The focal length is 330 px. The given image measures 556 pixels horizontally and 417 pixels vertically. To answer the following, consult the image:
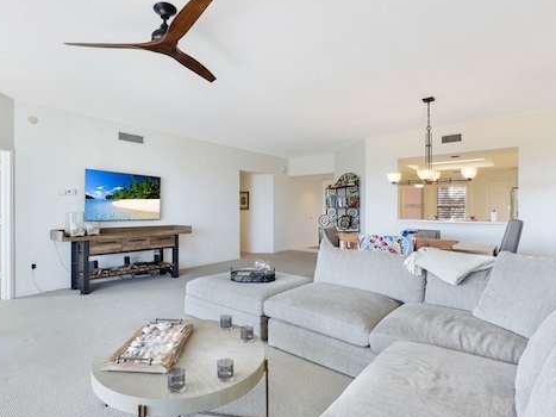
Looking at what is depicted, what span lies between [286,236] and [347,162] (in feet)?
8.67

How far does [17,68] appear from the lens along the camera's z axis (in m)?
3.02

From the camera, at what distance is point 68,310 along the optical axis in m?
3.43

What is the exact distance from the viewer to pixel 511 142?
219 inches

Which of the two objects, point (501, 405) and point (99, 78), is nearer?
point (501, 405)

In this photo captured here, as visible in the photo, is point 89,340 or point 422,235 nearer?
point 89,340

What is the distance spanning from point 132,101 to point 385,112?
361 cm

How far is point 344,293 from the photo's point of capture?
108 inches

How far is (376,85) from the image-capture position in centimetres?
394

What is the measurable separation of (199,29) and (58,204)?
3408 millimetres

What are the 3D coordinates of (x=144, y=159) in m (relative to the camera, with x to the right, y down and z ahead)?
(-2.37, -0.87, 5.49)

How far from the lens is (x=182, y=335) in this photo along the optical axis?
185cm

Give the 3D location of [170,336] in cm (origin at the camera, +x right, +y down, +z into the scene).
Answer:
(-63, 74, 182)

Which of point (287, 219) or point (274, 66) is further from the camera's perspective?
point (287, 219)

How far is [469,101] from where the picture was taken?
468cm

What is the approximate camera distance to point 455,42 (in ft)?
9.81

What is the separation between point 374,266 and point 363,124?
134 inches

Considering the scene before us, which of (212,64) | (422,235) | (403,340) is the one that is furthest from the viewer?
(422,235)

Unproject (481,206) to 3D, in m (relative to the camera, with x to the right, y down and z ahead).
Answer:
(5.59, -0.05, 9.94)

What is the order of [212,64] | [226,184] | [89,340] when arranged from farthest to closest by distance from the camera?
[226,184] > [212,64] > [89,340]

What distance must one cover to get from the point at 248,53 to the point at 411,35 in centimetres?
136

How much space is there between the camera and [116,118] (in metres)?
4.89

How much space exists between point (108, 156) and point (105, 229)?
1175mm
